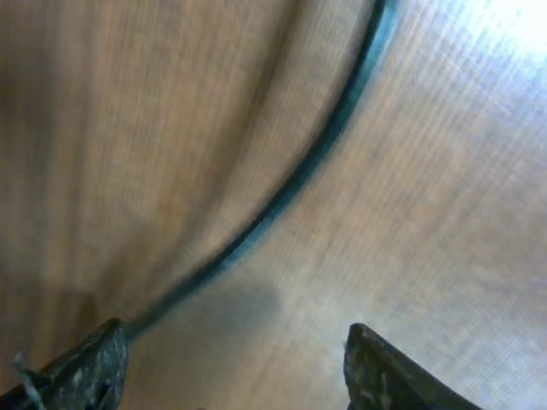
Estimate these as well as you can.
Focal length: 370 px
Operator: Tell me the distance from the viewpoint to point (545,215). [centimeters] Leave out the unit.
Robot: 11.5
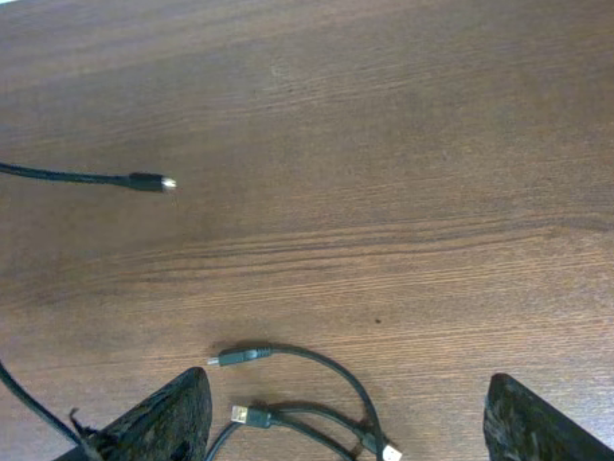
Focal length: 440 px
Operator: Tell me the distance from the viewpoint to point (513,32). [centimeters] Leave out the unit.
Robot: 42.0
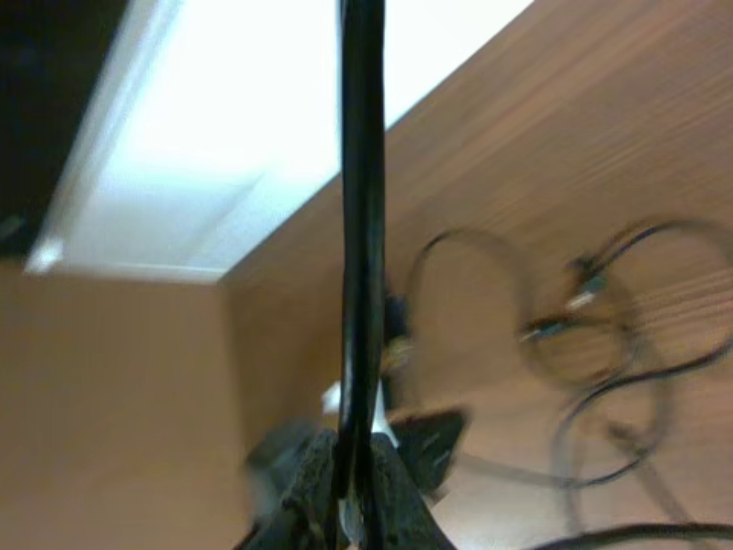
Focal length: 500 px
Operator: Tell me the distance from the viewpoint to point (454,258). [centimeters] Leave out the unit.
Robot: 67.5
